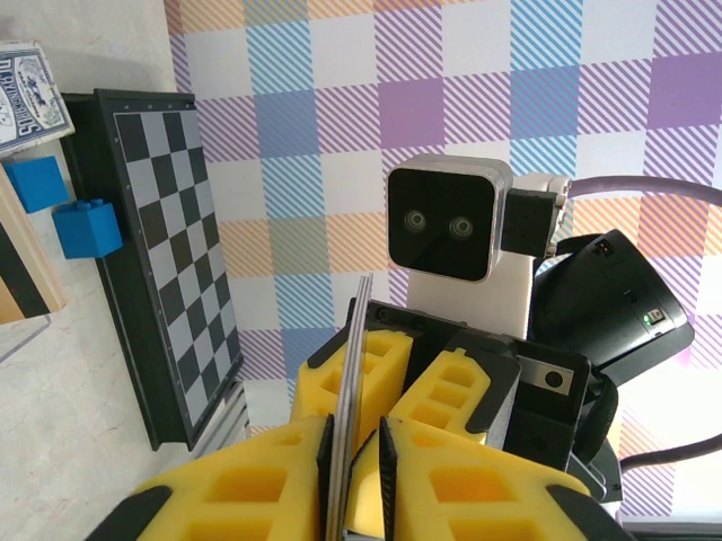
Relative to the photo, should the black-and-white checkerboard at <159, 140> be pushed down or up so it arrives at the small blue plastic block at <86, 224>? Answer in JSON. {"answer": "down"}
Would you say the claw sits to the right of the black-and-white checkerboard at <159, 140>? Answer in JSON. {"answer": true}
Can you say whether moving the gripper left would take it away from the small blue plastic block at <86, 224>? Answer in JSON. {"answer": false}
Does 16 cm of forward motion overshoot the black-and-white checkerboard at <159, 140>, in terms of where the gripper's fingertips end up? Answer in JSON. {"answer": false}
